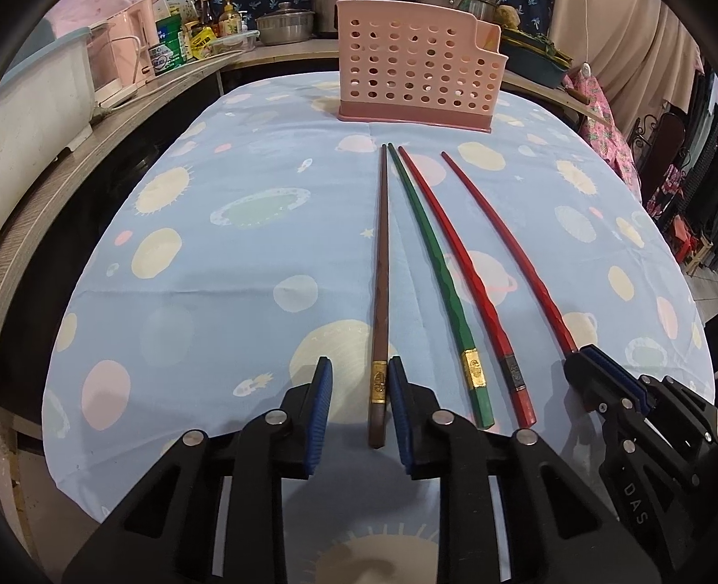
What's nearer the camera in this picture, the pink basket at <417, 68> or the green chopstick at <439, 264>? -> green chopstick
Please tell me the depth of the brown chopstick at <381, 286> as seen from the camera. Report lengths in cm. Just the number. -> 15
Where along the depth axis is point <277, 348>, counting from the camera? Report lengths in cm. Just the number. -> 13
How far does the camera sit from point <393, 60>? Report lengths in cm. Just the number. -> 21
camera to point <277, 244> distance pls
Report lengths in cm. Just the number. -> 17
